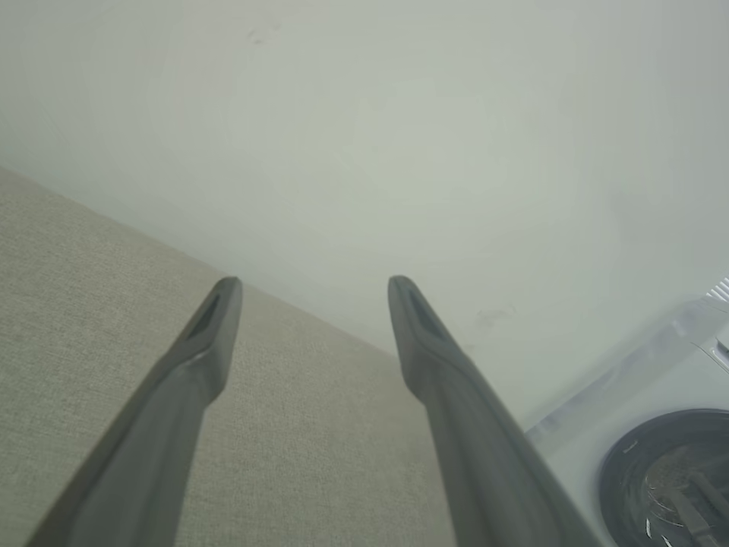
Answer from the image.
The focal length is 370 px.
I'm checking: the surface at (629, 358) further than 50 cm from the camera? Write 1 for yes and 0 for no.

1

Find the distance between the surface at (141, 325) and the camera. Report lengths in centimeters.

~28.9 cm

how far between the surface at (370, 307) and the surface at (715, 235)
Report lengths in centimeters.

~81.9 cm

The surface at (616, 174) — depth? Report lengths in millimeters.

~773 mm

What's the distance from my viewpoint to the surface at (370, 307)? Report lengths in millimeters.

~761 mm

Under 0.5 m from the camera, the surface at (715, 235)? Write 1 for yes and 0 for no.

0

